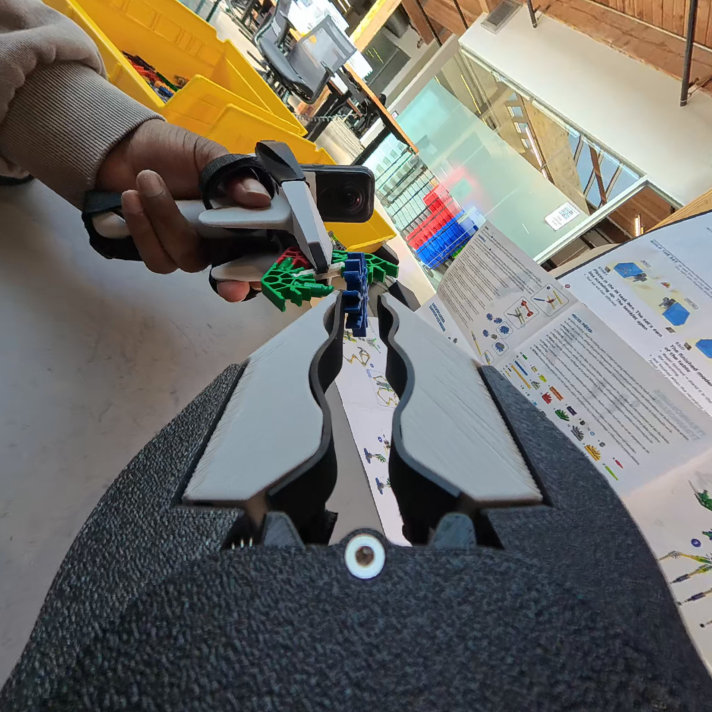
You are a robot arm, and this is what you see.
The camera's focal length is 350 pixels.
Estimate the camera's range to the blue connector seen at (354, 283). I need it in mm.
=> 137 mm.
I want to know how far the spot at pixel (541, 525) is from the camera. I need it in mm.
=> 61 mm.
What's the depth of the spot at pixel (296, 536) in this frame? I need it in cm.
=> 6.1 cm.
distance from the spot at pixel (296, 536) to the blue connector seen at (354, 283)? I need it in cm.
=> 9.7 cm.
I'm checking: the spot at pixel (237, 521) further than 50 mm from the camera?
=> Yes.
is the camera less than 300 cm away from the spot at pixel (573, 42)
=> No.
